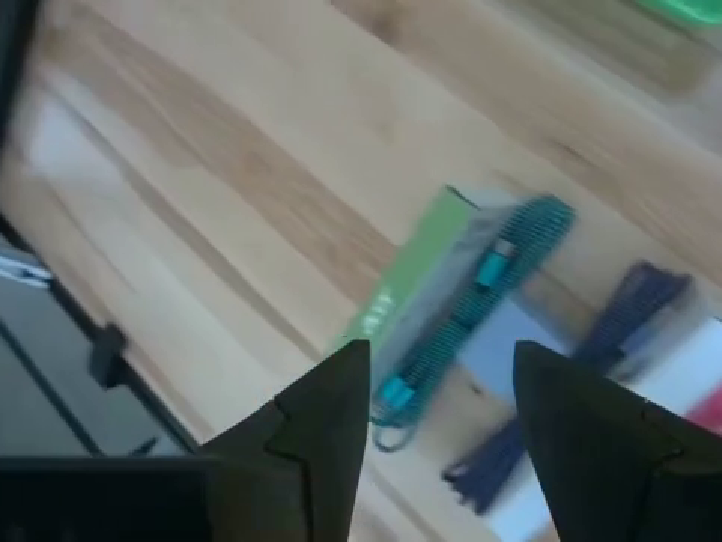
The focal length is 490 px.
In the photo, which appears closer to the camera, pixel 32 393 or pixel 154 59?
pixel 154 59

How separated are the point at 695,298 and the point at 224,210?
0.948 ft

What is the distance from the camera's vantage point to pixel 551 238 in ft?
0.77

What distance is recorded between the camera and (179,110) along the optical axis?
1.175 feet

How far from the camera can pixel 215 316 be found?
365 mm

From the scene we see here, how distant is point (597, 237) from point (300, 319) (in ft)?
0.62

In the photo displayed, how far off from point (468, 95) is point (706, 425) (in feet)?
0.62

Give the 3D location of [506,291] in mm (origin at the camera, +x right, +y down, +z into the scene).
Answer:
(73, 10, 240)

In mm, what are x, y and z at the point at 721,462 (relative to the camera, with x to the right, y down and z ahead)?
(42, 23, 54)

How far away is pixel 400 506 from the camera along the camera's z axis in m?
0.31

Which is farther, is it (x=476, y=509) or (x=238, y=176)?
(x=238, y=176)

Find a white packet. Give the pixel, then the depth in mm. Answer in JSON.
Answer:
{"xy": [697, 362], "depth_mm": 146}

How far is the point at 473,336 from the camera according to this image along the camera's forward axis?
0.805 ft

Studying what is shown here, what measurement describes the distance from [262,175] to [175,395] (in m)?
0.20

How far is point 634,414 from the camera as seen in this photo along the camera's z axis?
6.7 centimetres

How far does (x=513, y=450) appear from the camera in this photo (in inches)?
9.88

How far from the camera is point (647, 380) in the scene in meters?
0.15

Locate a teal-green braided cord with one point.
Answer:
(479, 294)

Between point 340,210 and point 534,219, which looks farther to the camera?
point 340,210

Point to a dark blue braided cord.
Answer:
(621, 325)
